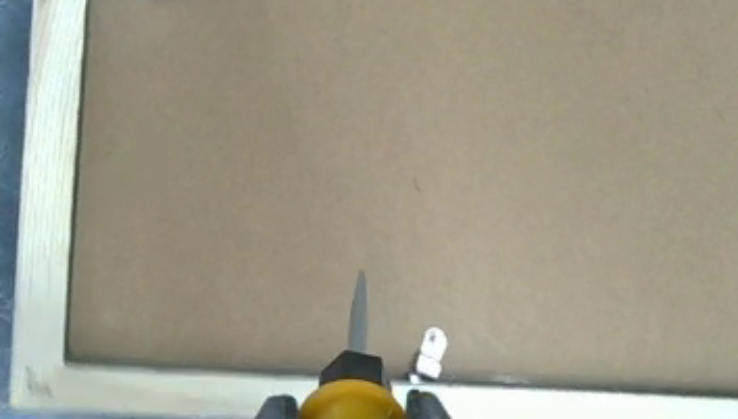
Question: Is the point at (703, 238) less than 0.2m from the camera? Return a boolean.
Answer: False

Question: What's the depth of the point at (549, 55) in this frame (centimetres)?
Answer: 31.5

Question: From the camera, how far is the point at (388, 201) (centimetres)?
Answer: 30.2

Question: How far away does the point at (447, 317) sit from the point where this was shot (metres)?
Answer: 0.304

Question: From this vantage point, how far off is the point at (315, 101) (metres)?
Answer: 0.298

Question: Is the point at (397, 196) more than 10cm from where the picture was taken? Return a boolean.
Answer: True

